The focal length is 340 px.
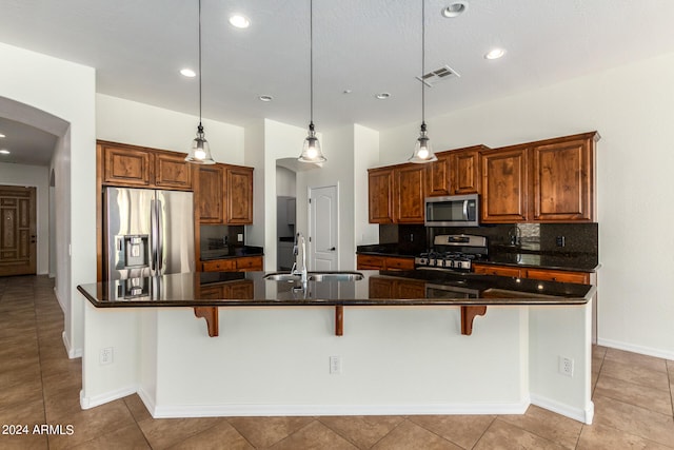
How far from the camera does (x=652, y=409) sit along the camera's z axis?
7.72 feet

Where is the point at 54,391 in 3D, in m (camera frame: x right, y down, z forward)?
(-2.22, 1.31, 2.65)

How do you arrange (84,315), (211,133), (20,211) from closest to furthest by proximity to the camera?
1. (84,315)
2. (211,133)
3. (20,211)

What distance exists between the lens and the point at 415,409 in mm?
2271

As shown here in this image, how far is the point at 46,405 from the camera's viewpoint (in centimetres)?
246

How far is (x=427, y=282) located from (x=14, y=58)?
3951 millimetres

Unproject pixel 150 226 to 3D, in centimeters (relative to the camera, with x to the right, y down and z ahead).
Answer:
(-213, 1, 384)

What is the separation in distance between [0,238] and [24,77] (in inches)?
279

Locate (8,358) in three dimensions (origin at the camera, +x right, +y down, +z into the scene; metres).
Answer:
(-3.18, 1.30, 3.27)

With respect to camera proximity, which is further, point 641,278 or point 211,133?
point 211,133

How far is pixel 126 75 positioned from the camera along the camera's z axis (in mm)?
3529

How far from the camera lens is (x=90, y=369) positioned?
241 cm

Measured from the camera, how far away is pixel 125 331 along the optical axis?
253 centimetres

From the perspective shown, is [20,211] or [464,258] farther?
[20,211]

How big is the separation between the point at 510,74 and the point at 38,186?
33.3 ft

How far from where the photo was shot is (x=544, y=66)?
3.40 m

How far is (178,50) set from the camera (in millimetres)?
3025

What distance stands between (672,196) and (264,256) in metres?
4.70

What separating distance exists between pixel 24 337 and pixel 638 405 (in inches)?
232

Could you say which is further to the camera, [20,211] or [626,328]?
[20,211]

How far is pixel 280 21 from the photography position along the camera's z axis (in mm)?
2627

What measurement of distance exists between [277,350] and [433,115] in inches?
157

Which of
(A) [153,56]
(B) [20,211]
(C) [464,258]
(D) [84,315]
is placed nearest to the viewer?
(D) [84,315]
